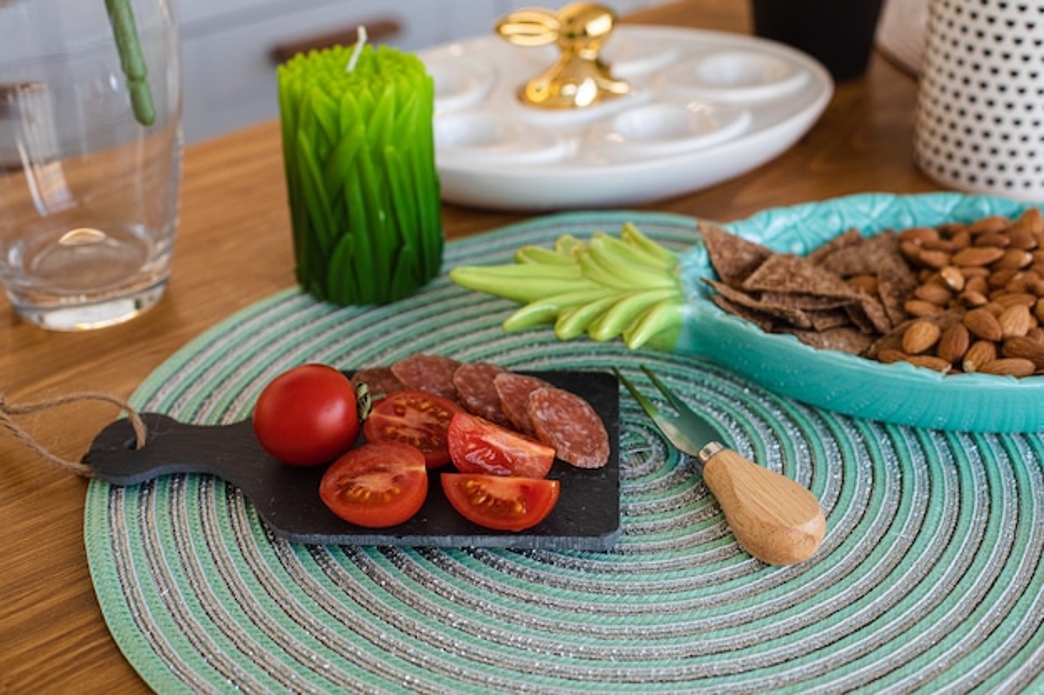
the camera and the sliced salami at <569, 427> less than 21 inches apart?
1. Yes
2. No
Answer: 2
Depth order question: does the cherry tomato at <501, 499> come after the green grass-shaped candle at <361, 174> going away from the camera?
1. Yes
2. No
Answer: 2
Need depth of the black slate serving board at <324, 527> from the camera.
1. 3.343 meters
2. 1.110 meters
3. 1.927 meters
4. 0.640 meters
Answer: 4
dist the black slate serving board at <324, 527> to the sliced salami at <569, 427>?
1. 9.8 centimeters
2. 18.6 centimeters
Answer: 1
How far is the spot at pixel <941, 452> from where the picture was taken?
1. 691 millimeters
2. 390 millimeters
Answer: 1
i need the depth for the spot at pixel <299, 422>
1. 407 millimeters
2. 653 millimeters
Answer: 2
